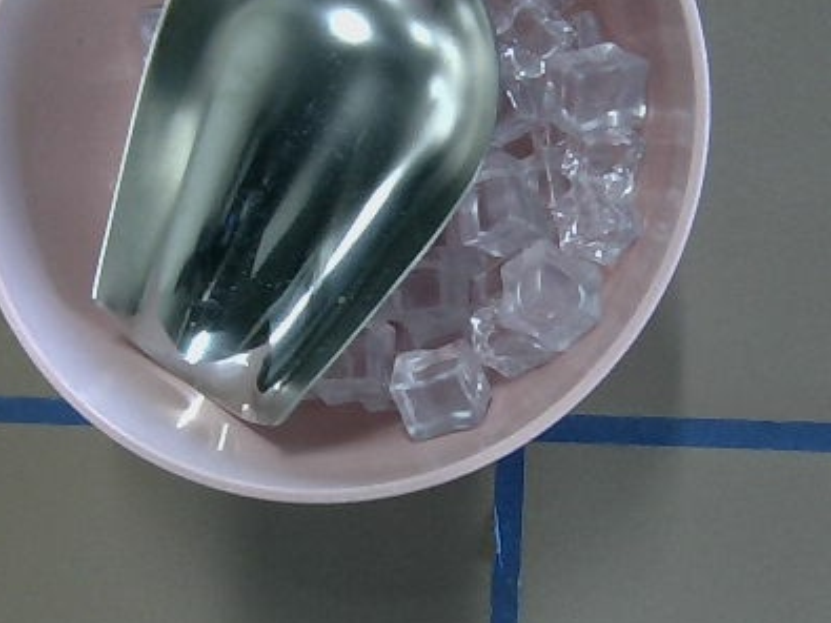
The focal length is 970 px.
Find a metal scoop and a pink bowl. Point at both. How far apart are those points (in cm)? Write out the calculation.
Metal scoop: at (297, 129), depth ≈ 26.6 cm
Pink bowl: at (22, 302), depth ≈ 26.9 cm
Offset in the image plane ≈ 9.0 cm
Depth offset = 26.9 - 26.6 = 0.3 cm
Distance = sqrt(offset in the image plane^2 + depth offset^2) = sqrt(9.0^2 + 0.3^2) = 9.0 cm
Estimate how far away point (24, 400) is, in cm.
36.6
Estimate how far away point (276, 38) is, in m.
0.259
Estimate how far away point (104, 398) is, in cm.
27.1
